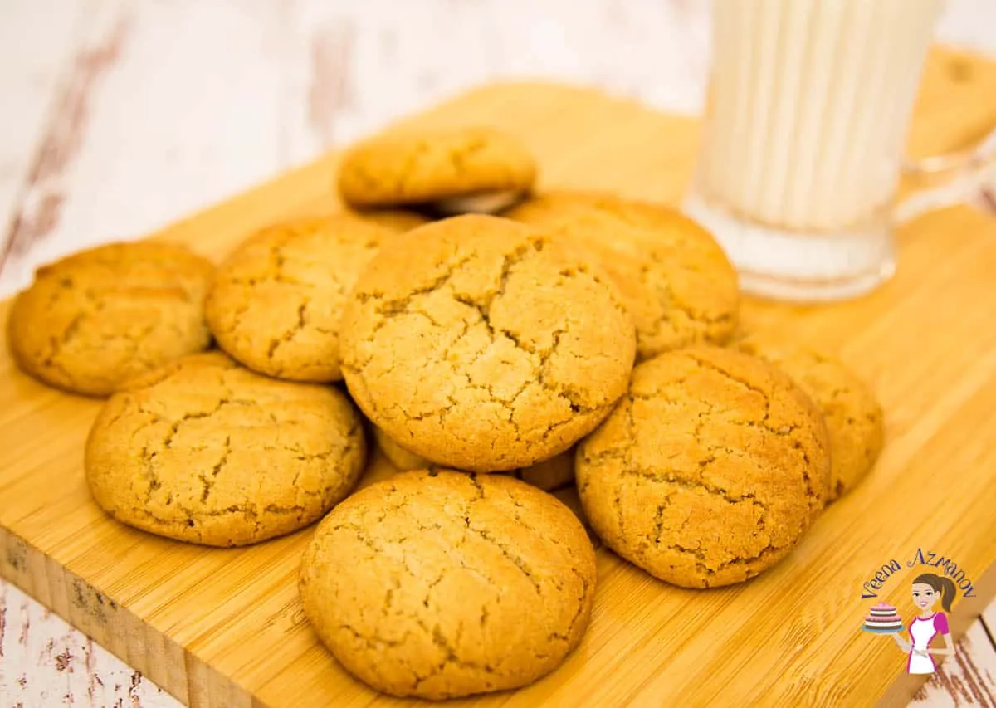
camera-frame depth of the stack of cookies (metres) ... 0.392
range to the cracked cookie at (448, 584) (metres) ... 0.371
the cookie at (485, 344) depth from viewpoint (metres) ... 0.399
